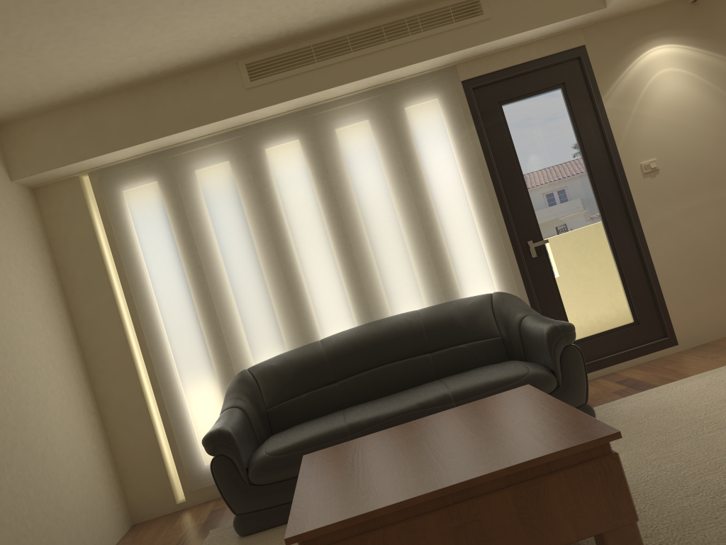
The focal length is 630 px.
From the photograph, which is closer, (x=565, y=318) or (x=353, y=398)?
(x=353, y=398)

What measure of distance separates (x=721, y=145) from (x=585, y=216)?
1186 millimetres

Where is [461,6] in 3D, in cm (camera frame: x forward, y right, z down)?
(460, 72, -195)

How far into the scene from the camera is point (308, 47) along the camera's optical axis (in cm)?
449

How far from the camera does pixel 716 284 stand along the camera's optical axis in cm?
484

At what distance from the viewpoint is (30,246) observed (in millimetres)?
4361

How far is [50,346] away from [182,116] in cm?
181

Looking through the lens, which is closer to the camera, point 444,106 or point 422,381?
point 422,381

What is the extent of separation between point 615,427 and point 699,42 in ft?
10.5

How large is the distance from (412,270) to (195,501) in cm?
236

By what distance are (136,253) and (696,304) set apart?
427cm

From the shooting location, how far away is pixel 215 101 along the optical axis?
14.6ft

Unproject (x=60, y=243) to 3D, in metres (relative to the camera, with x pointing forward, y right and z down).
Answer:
(4.67, -2.25, -0.21)

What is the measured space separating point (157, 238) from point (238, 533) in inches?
86.6

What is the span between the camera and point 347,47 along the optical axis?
470 cm

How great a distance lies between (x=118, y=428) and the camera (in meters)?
4.66

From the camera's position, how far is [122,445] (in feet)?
15.3

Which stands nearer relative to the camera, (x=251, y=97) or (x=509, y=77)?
(x=251, y=97)

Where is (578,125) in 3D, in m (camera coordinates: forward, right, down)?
(4.86, 1.67, -1.13)

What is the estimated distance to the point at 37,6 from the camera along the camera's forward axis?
10.3ft

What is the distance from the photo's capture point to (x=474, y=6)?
4.67 m
